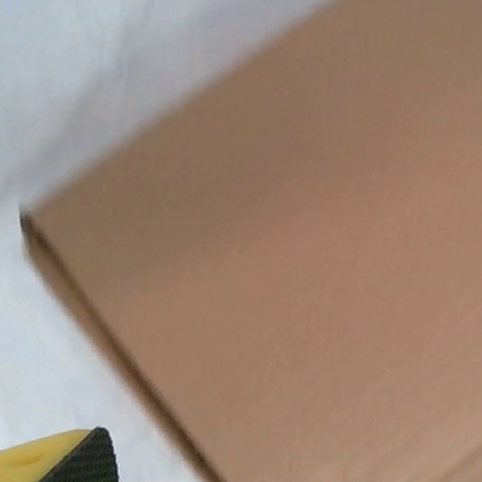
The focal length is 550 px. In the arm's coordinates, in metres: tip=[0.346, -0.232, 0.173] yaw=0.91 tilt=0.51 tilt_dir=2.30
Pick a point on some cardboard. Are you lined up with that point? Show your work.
Cardboard: pixel (454, 220)
Spot straight below the gripper: (280, 365)
Gap right in the image ≈ 0.063 m
Gap up in the image ≈ 0.051 m
Image right, in the arm's axes = (cos(yaw), sin(yaw)) = (cos(0.91), sin(0.91)) = (0.614, 0.790)
Image up, in the arm's axes = (-sin(yaw), cos(yaw)) = (-0.790, 0.614)
Move = gap right × image right + gap up × image up = 0.063 × (0.614, 0.790) + 0.051 × (-0.790, 0.614) = (-0.002, 0.081) m
Goal = tip + move = (0.346, -0.232) + (-0.002, 0.081) = (0.344, -0.151) m
Distance to move = √((-0.002)² + 0.081²) = 0.081 m
Lined up (within 0.02 m)? 0.081 ≥ 0.02, so no
